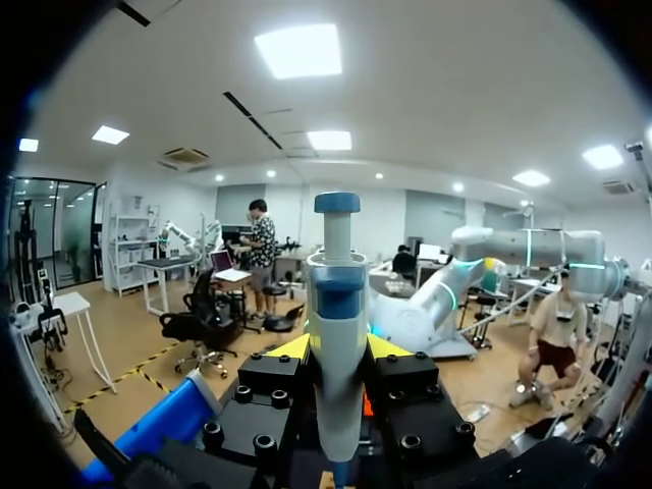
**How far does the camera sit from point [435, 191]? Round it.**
494 centimeters

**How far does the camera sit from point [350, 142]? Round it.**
295 centimeters

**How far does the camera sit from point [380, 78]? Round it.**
140 centimeters

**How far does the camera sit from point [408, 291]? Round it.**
185 centimeters

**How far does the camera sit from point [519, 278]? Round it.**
311 centimeters

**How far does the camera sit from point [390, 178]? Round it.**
442 centimeters

